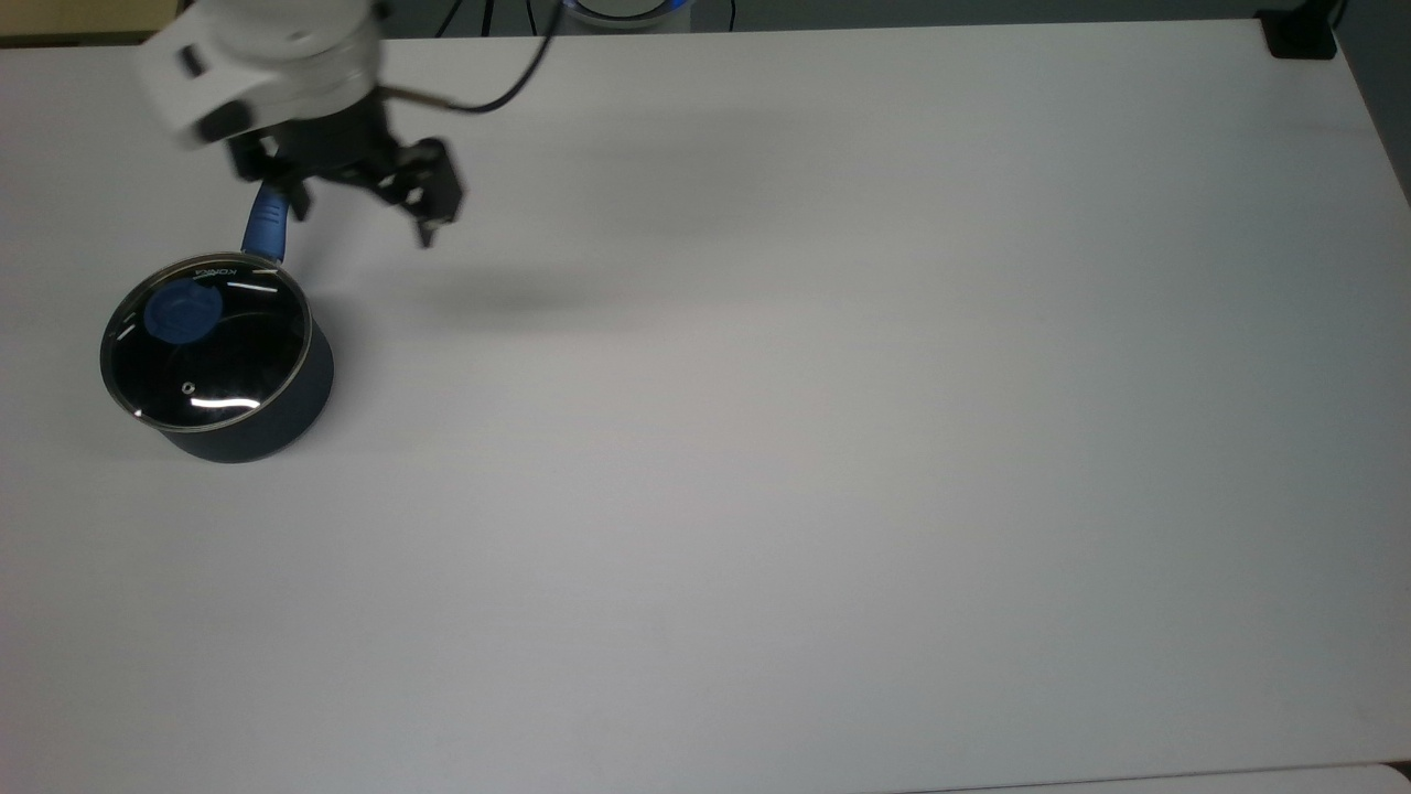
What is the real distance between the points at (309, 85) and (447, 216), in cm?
15.7
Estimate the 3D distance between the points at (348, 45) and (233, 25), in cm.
5.6
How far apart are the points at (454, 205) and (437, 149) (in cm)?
5.1
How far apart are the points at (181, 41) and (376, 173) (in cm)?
14.3
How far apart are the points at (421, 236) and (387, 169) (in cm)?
7.9
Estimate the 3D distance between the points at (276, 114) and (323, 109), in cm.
2.5
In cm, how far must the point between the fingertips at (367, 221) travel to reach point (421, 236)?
4.8
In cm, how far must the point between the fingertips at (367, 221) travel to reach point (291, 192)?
5.7
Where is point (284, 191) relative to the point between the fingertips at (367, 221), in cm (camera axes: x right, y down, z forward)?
-4.3, -1.3, -4.3
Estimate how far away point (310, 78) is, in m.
0.524
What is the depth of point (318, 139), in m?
0.577
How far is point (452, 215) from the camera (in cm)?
67.4
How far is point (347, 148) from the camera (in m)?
0.592
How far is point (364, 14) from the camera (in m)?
0.526
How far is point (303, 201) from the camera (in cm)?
71.1
